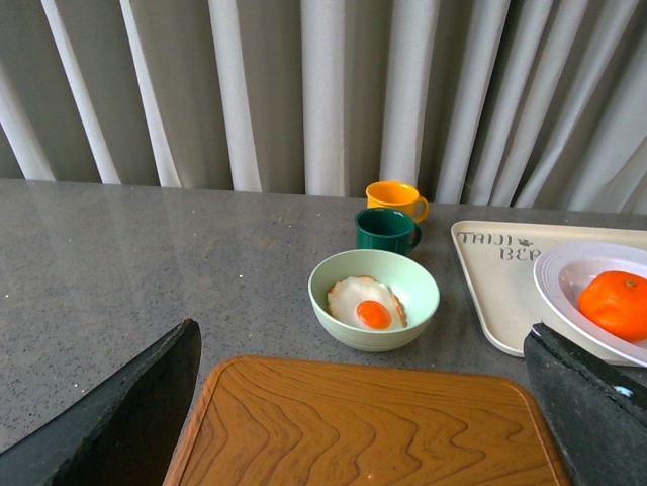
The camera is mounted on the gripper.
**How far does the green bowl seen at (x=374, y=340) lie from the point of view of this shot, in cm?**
Approximately 35.9 cm.

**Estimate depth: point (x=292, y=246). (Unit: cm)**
Approximately 56.2 cm.

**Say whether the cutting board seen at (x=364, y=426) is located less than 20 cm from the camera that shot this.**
No.

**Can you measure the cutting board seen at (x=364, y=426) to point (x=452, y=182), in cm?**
Approximately 46.9 cm.

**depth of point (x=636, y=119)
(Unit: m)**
Approximately 0.566 m.

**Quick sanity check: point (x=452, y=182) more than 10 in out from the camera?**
Yes.

